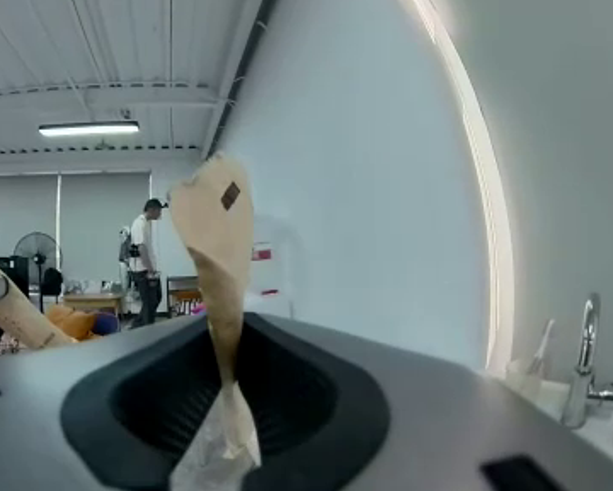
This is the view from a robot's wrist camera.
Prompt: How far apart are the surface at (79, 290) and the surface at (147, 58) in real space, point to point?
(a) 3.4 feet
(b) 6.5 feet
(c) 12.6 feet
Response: c

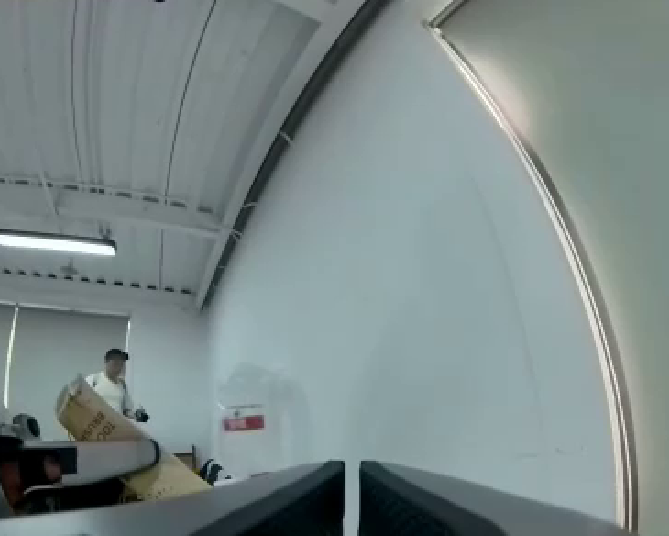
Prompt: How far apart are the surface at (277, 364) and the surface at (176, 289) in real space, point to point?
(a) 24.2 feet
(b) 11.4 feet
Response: b

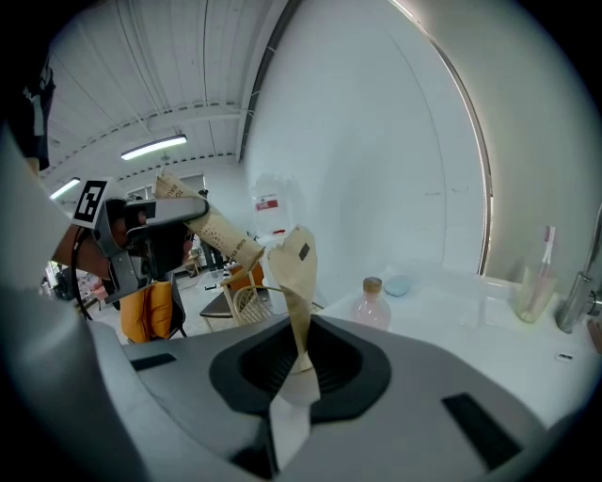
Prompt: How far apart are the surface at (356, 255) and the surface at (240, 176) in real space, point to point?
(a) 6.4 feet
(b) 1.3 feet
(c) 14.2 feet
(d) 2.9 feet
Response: c

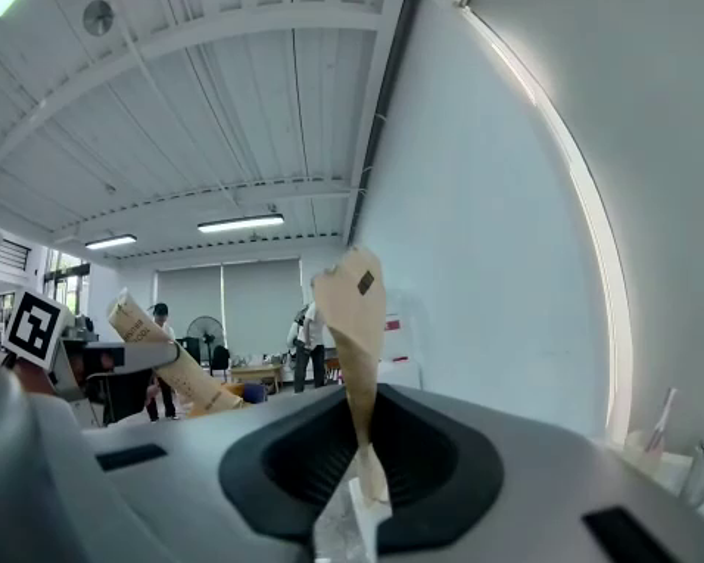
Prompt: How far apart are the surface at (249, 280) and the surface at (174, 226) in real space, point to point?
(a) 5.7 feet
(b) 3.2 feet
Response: a

